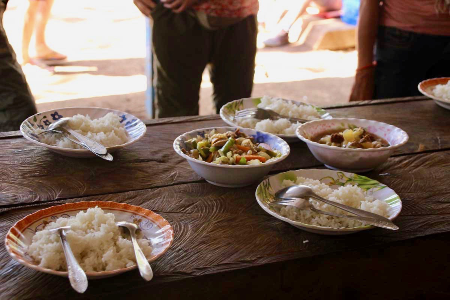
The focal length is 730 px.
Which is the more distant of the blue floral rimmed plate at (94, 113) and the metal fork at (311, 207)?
the blue floral rimmed plate
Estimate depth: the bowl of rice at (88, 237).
approximately 95.4 cm
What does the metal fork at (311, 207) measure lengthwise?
approximately 19.2 cm
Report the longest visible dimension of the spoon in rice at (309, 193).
approximately 18.8 cm
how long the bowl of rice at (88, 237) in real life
approximately 22.2 cm
